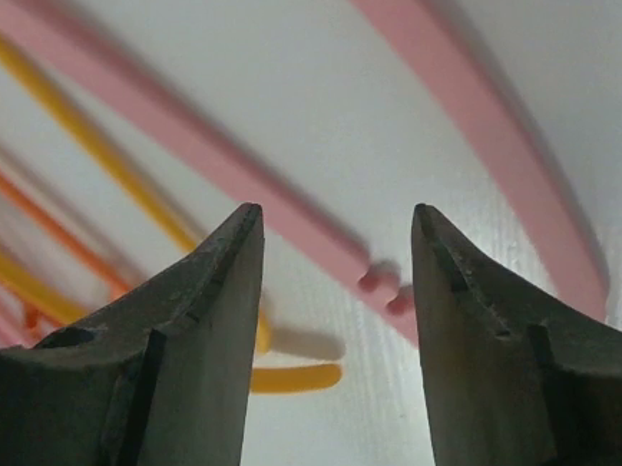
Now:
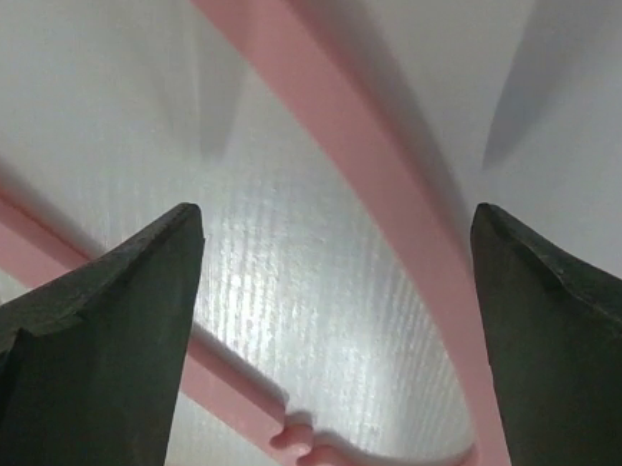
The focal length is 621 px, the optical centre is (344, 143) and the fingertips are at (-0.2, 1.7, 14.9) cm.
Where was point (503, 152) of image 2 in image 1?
out of view
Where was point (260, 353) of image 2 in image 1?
[346, 203]
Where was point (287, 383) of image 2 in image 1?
[368, 230]
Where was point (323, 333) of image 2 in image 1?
[397, 183]
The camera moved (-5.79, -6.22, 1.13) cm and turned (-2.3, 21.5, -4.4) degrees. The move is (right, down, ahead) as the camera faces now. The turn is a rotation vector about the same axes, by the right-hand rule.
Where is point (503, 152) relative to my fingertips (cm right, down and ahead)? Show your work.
Same point in image 1: out of view, so can't triangulate
Depth by eye ≈ 15.5 cm
Right of the camera = (x - centre x) × depth / focal length = (503 - 344) × 15.5 / 621 = 4.0 cm
Down from the camera = (y - centre y) × depth / focal length = (152 - 143) × 15.5 / 621 = 0.2 cm
From the fingertips = (right, down, depth) - fingertips = (4.0, 0.2, 15.5) - (-0.2, 1.7, 14.9) = (4.2, -1.5, 0.6) cm
Between the fingers? maybe
